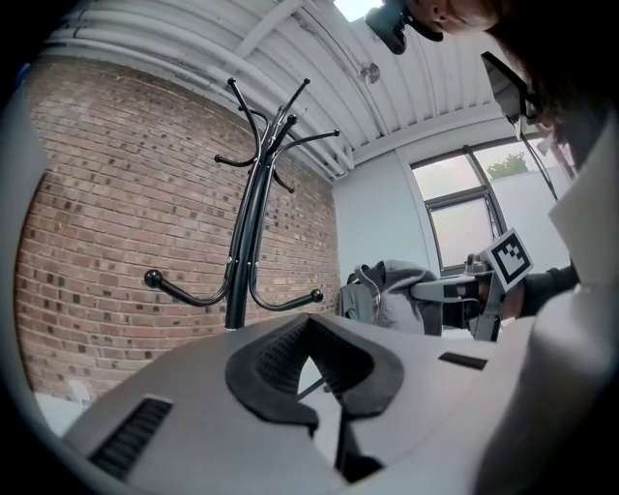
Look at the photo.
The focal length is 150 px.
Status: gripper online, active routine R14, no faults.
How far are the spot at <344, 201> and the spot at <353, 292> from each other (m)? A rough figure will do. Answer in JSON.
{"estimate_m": 1.29}
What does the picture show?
A wide-angle view of a room with a brick wall, a white ceiling, a window and a black stand with curved arms, seen past a gripper.
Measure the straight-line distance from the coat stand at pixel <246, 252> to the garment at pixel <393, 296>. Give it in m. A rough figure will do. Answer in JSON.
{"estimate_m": 0.25}
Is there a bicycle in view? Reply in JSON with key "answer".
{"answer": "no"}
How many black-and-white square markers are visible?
There is one black-and-white square marker.
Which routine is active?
Routine R14
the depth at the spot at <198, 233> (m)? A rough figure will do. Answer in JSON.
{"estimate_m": 0.72}
